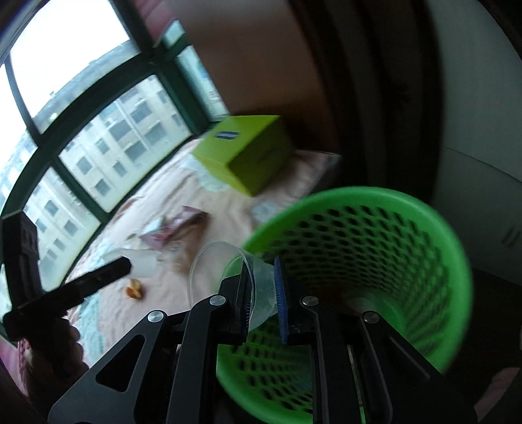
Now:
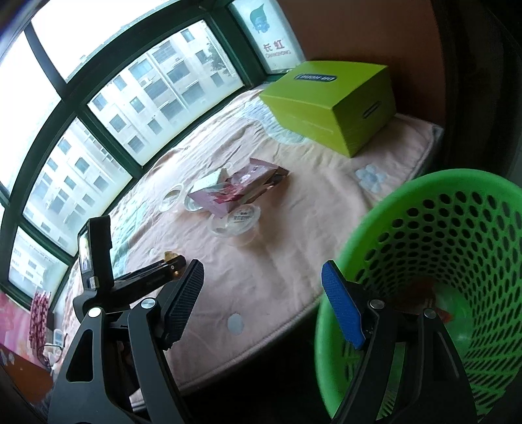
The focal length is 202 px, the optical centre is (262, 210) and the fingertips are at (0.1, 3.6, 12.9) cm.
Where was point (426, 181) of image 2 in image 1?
[295, 208]
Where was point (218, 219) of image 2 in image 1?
[159, 252]
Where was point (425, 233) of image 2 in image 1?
[312, 247]
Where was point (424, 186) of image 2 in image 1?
[293, 212]
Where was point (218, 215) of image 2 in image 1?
[158, 250]
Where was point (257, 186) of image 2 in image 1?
[184, 227]
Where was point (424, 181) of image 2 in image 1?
[294, 208]
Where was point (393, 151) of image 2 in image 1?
[286, 186]
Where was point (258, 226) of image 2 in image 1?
[187, 256]
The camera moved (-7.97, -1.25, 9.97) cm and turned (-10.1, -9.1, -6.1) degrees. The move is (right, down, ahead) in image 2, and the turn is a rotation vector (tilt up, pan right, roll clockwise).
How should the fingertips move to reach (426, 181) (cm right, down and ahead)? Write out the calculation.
Match in image 1: (295, 208)
Lens distortion: too large to triangulate
Depth by eye ≈ 15.5 cm
Right of the camera ≈ 17.0 cm
Down from the camera ≈ -3.0 cm
Offset = (right, down, depth) - fingertips = (17.0, -3.0, 15.5) - (0.1, 3.6, 12.9) = (16.9, -6.6, 2.6) cm
Would closing now pinch that exact spot? no
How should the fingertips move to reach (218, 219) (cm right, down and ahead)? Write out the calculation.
Match in image 1: (159, 252)
Lens distortion: too large to triangulate
Depth by eye ≈ 24.7 cm
Right of the camera ≈ -5.5 cm
Down from the camera ≈ 1.0 cm
Offset = (right, down, depth) - fingertips = (-5.5, 1.0, 24.7) - (0.1, 3.6, 12.9) = (-5.6, -2.6, 11.8) cm
Would closing now pinch that exact spot? no
